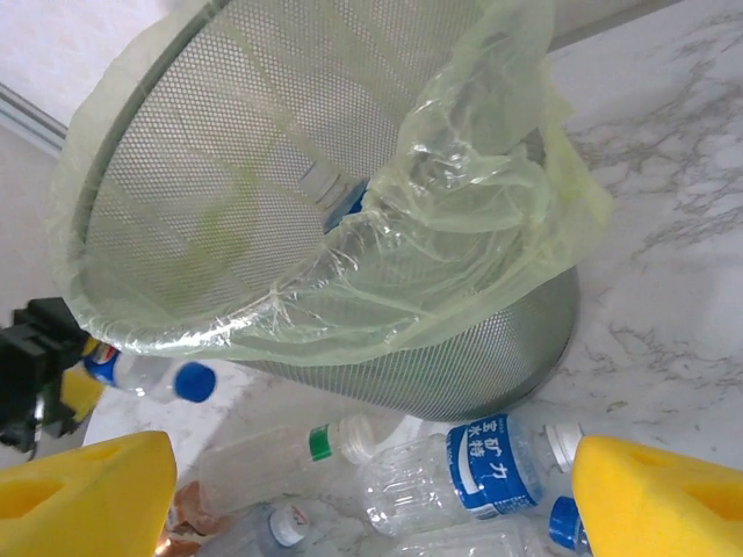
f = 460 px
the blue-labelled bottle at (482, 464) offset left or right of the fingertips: Right by 7 centimeters
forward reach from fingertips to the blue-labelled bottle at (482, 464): 15 centimeters
